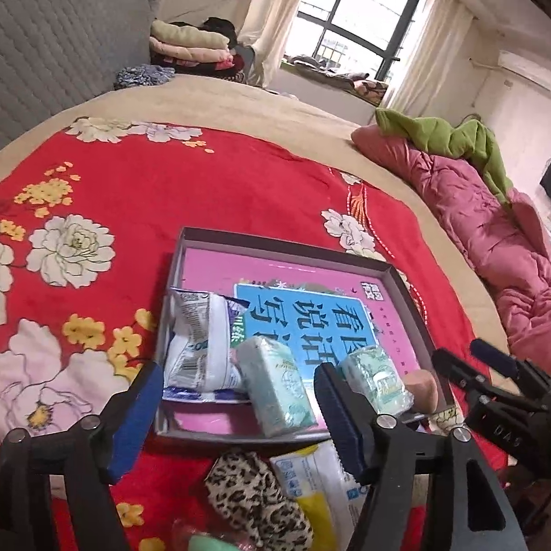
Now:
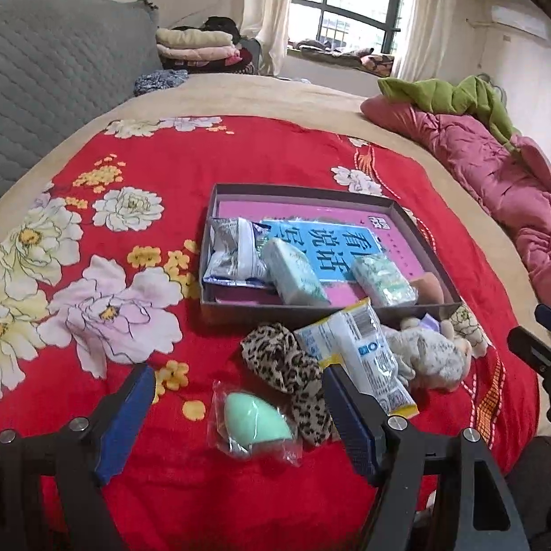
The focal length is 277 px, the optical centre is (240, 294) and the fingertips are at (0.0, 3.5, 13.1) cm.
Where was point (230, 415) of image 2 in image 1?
out of view
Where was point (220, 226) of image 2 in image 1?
[185, 305]
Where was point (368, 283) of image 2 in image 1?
[361, 390]
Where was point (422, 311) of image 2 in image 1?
[416, 422]
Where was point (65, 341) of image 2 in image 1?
out of view
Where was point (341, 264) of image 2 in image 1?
[330, 355]
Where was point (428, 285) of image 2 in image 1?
[426, 391]
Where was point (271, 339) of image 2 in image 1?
[245, 487]
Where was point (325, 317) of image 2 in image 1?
[310, 446]
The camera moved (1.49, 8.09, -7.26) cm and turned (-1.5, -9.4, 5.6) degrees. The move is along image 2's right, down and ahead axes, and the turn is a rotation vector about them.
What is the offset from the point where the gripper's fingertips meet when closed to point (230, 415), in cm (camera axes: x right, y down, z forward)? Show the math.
In image 1: out of view, so can't triangulate
Depth ≈ 18.4 cm
Right of the camera ≈ -0.8 cm
Down from the camera ≈ 8.6 cm
Offset = (right, down, depth) - fingertips = (-0.8, 8.6, 18.4) - (0.0, 3.5, 13.1) = (-0.8, 5.1, 5.3) cm
If I closed now, would that point be between the fingertips? no
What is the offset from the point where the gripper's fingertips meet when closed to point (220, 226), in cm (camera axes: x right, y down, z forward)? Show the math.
In image 1: (185, 305)
Lens distortion: small
With the camera's turn undone = (185, 305) rotated by (1.5, 9.4, -5.6) degrees = (232, 301)
Parallax in y = 301 - 226 = 75 px
Pixels from centre = 301 - 294 = 7 px
Depth = (focal length × move down - pixels from centre × move ahead) / parallax = (277 × 8.09 - 7 × (-7.26)) / 75 = (2240.93 - (-50.82)) / 75 = 2291.75 / 75 = 30.6 cm
Right of the camera ≈ -2.3 cm
Down from the camera ≈ -7.7 cm
Offset = (right, down, depth) - fingertips = (-2.3, -7.7, 30.6) - (0.0, 3.5, 13.1) = (-2.3, -11.2, 17.5) cm
If I closed now, would that point be between the fingertips? no
